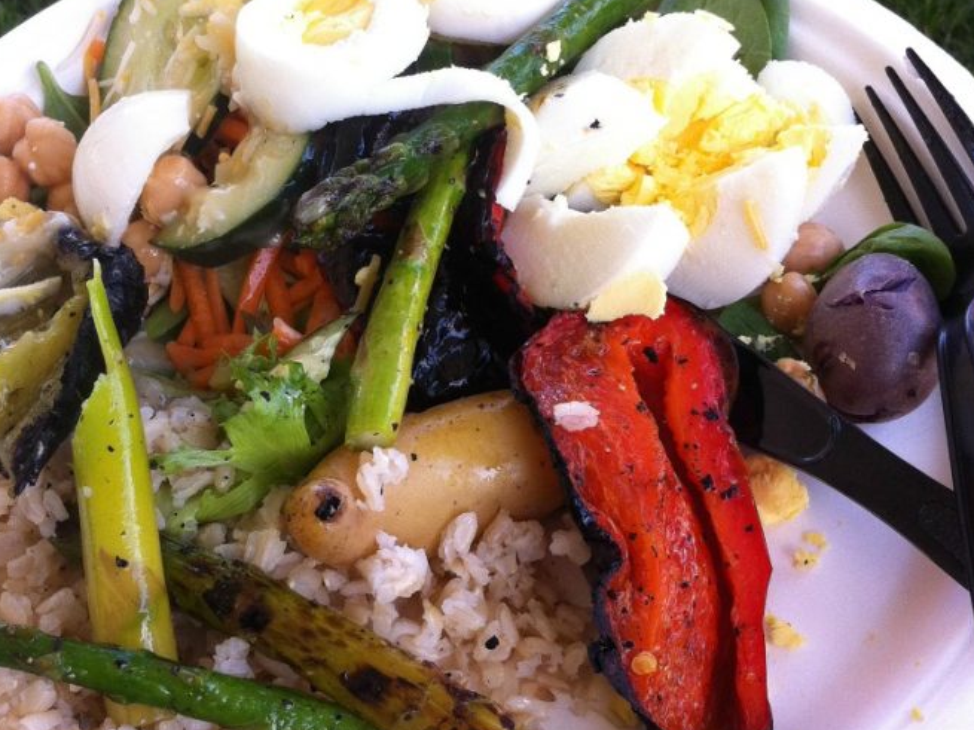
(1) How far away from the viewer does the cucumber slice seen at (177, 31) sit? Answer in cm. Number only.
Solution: 43.8
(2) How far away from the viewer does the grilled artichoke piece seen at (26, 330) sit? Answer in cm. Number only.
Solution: 40.8
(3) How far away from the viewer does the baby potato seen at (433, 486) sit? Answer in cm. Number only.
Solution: 38.3
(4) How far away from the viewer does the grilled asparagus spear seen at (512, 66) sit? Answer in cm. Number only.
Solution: 41.6
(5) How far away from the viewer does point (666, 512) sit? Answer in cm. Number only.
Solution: 37.0
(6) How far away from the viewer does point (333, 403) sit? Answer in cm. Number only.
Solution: 39.5
